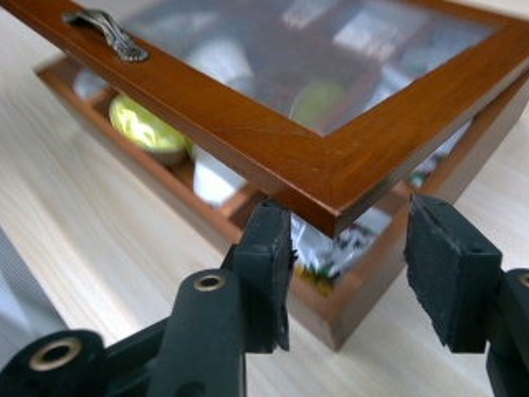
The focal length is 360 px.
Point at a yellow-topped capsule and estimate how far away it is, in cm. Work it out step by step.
Location: (138, 124)
Edges: (109, 106), (184, 158)
Span in the image = √((184 - 109)² + (158 - 106)²) = 91 px
Actual span ≈ 5.4 cm
Depth = focal length × actual span / span in the image = 360 × 5.4 / 91 = 21.4 cm
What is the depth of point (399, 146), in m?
0.101
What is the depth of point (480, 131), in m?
0.164
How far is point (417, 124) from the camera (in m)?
0.117
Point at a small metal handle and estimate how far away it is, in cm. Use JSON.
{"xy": [104, 32], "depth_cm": 18.5}
